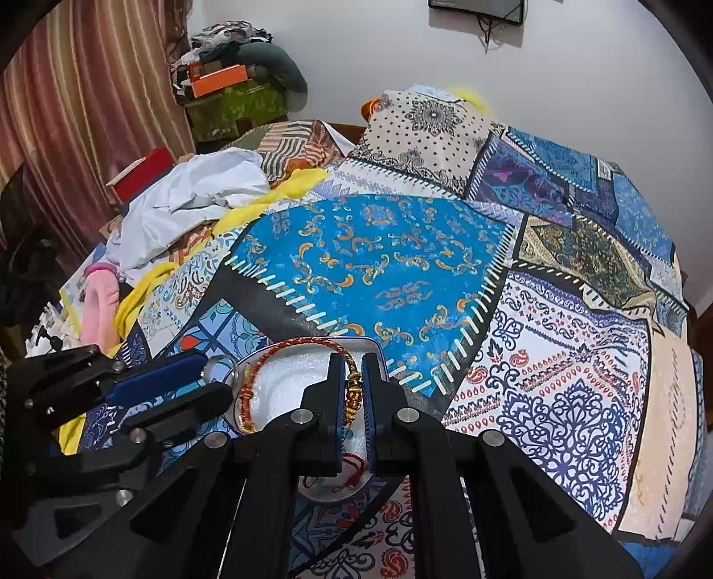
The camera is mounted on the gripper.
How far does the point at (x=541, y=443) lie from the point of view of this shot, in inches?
4.4 in
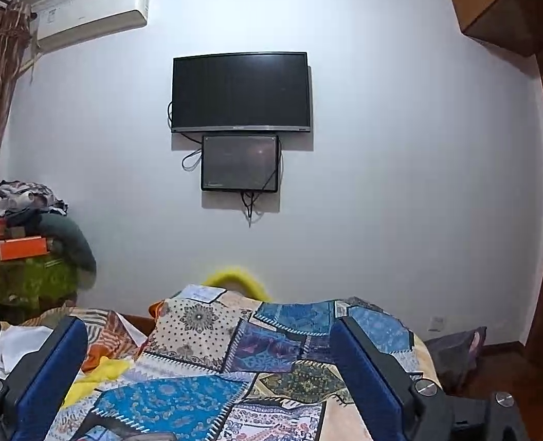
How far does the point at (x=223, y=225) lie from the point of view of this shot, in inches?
67.2 in
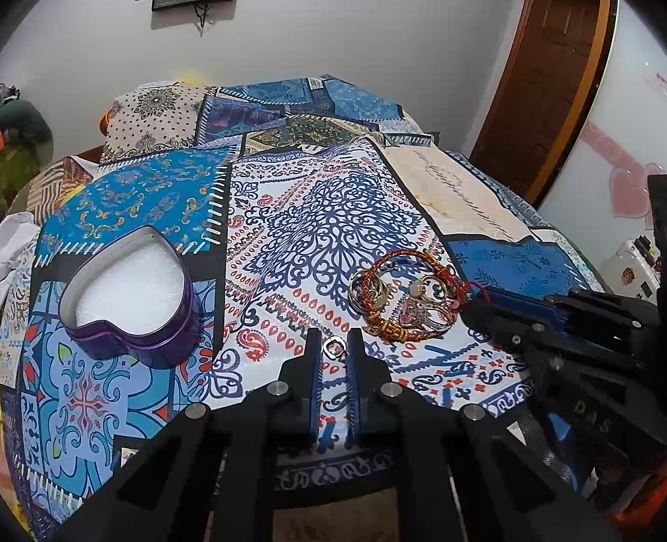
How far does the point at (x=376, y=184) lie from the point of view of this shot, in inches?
8.5 in
